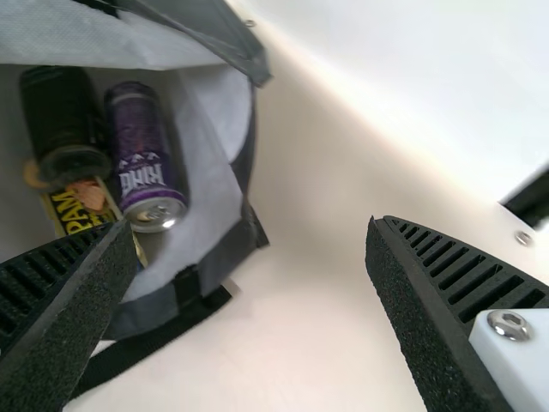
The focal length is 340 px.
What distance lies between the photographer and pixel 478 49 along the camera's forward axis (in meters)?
0.28

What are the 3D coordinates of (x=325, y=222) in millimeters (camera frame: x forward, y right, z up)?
(334, 50, -17)

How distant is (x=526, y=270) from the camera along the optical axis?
315mm

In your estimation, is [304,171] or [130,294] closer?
[130,294]

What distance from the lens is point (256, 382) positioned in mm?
265

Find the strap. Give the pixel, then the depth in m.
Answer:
(159, 340), 0.276 m

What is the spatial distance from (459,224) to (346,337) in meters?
0.17

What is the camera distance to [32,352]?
0.202 ft

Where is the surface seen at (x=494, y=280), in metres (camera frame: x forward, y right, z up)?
(0.076, 0.050, -0.017)

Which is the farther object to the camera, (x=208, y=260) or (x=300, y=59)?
(x=300, y=59)

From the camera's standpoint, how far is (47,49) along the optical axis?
0.16 m

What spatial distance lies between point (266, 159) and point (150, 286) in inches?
6.84

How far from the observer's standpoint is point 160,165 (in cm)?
29.8

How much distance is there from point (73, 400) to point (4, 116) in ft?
0.92

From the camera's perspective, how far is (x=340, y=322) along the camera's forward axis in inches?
11.38

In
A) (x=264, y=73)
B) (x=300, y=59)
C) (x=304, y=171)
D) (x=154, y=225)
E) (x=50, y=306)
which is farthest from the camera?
(x=300, y=59)

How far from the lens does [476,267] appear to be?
81 millimetres

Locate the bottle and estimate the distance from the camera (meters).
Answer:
(63, 120), 0.306 meters

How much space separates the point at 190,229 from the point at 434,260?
250 mm
